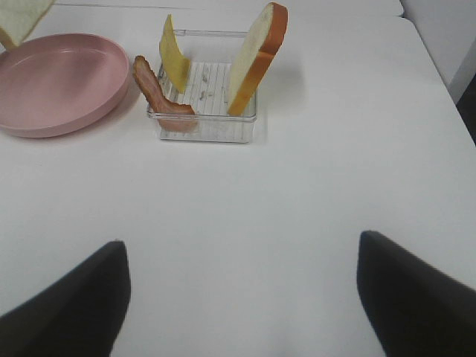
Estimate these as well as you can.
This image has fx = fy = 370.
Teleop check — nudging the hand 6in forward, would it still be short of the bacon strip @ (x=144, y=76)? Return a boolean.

true

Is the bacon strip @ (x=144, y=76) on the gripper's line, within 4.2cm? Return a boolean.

false

